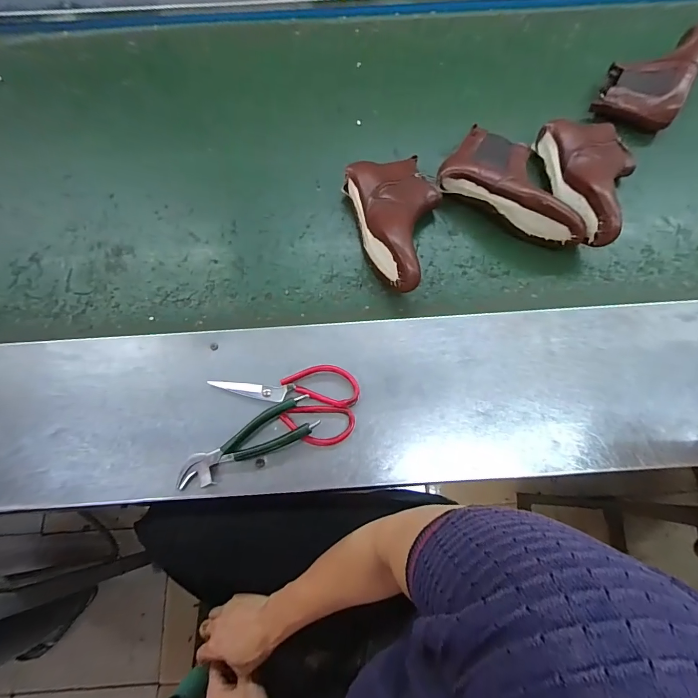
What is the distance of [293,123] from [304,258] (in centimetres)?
31.2

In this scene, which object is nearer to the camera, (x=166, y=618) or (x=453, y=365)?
(x=453, y=365)

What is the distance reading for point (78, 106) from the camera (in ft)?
2.597

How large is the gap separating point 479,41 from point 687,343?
72.5cm

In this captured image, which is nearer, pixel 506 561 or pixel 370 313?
pixel 506 561

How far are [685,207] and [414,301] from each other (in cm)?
52.4

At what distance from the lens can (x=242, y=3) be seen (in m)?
0.845

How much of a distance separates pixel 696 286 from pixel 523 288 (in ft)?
0.885

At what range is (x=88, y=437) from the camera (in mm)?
521

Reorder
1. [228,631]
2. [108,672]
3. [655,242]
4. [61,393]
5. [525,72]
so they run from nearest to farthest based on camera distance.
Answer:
[228,631]
[61,393]
[655,242]
[525,72]
[108,672]

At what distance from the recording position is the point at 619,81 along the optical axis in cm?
71.9

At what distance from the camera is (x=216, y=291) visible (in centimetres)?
61.5

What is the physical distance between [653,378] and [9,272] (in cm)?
101.1

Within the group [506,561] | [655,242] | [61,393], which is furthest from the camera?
[655,242]

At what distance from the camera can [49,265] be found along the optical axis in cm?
63.9

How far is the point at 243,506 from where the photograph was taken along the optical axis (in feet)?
1.933

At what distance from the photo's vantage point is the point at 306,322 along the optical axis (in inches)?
23.05

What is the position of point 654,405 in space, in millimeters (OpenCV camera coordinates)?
(420, 78, 522)

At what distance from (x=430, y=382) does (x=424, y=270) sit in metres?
0.204

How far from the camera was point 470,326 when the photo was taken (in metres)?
0.550

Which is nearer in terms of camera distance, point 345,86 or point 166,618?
point 345,86

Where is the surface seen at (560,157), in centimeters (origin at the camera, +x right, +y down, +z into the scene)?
(35.6, -32.2, 63.9)

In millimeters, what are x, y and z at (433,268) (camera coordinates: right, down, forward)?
(141, -134, 632)
